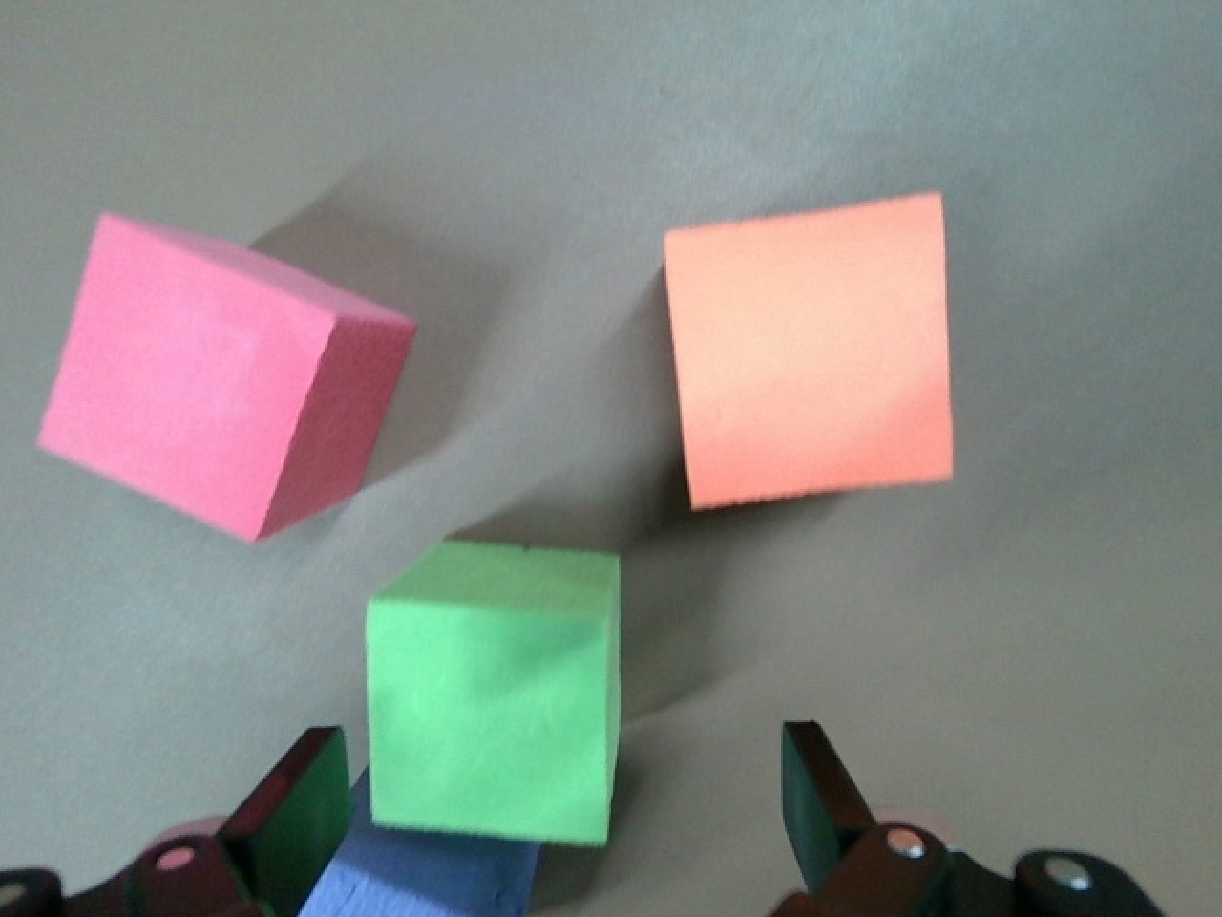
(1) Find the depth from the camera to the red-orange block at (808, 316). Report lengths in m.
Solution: ~0.161 m
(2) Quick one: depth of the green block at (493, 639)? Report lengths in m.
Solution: ~0.177 m
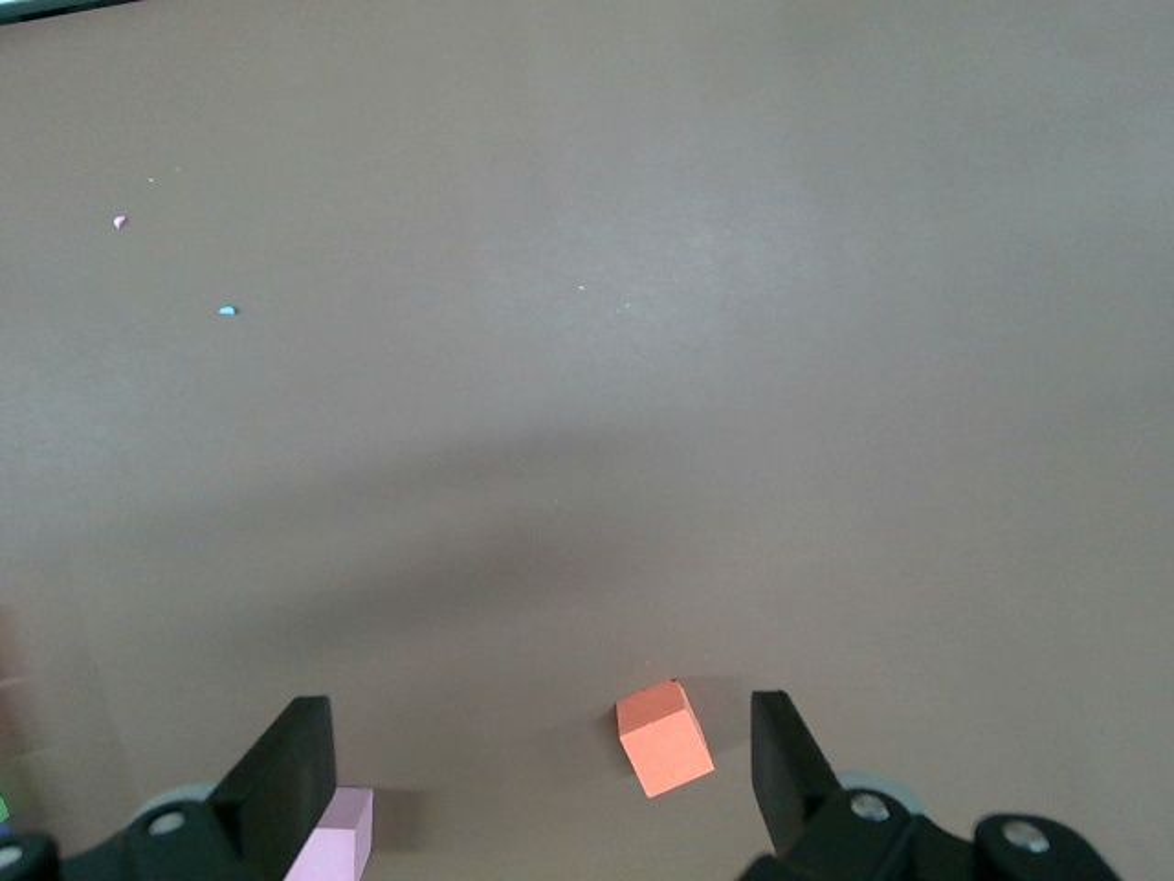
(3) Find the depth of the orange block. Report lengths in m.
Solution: ~0.573 m
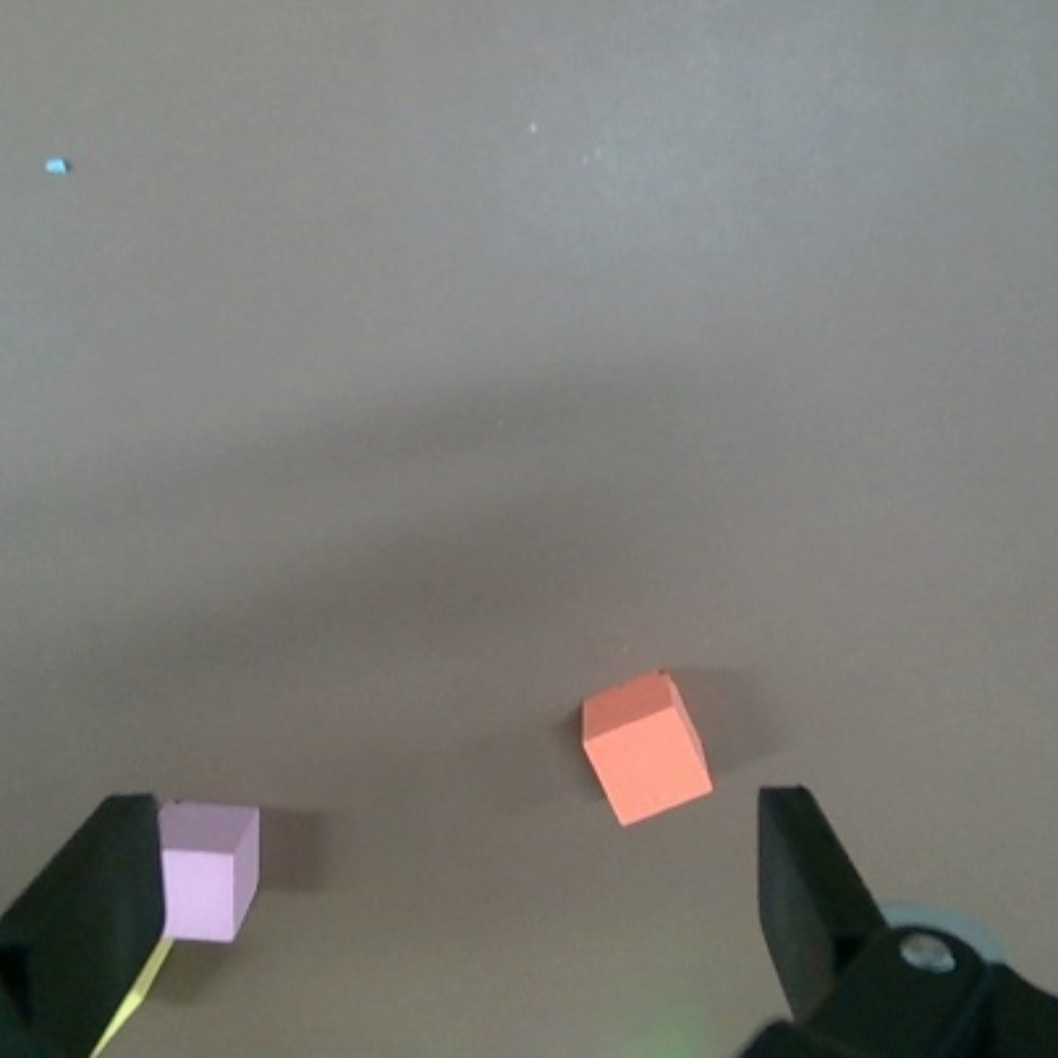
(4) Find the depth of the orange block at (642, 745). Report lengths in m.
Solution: ~0.603 m
